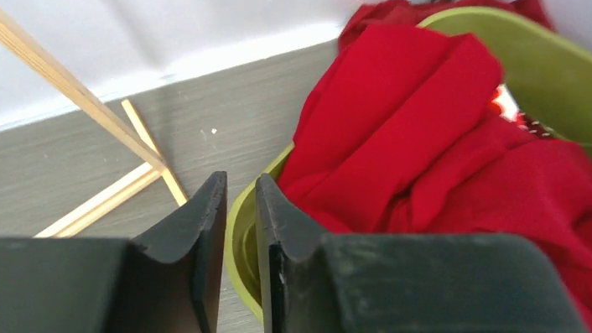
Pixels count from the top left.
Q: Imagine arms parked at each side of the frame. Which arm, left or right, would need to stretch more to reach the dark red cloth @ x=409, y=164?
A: Left.
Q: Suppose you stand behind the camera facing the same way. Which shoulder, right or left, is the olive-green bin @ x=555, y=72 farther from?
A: Left.
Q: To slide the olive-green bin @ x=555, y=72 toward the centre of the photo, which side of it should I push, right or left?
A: Right.
